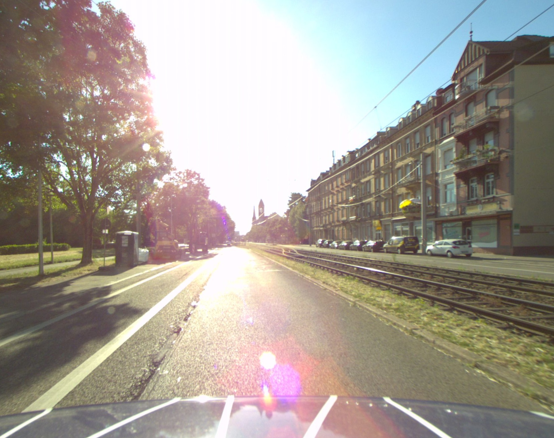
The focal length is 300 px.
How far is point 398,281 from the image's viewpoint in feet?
40.1

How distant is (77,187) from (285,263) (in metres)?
14.5

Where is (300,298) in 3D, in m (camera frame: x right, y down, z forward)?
(0.57, 2.24, 8.59)

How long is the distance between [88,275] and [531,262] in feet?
91.1

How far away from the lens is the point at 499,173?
94.1 feet

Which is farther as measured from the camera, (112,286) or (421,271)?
(421,271)

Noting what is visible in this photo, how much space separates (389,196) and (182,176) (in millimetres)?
40710

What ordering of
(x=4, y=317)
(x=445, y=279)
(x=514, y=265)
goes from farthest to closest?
1. (x=514, y=265)
2. (x=445, y=279)
3. (x=4, y=317)

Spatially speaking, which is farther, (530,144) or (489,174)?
(489,174)

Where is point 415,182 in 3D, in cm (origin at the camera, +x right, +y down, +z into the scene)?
(1620, -415, 4033)

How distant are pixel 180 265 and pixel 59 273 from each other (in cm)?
880

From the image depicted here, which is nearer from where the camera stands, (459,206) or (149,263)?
(149,263)

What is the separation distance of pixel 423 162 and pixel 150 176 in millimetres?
25914

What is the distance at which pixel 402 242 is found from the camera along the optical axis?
33.7m

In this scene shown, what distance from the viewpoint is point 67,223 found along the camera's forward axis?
217ft

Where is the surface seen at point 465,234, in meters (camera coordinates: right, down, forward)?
(17.74, 1.70, 32.49)

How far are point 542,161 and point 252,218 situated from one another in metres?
53.4

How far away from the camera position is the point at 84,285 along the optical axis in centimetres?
1106

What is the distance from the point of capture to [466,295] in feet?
29.3

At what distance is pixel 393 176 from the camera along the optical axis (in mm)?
45479

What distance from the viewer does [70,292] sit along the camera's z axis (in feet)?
31.3

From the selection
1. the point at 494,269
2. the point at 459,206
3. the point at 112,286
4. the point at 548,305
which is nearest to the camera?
the point at 548,305

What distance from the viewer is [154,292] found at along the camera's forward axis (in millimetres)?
9801
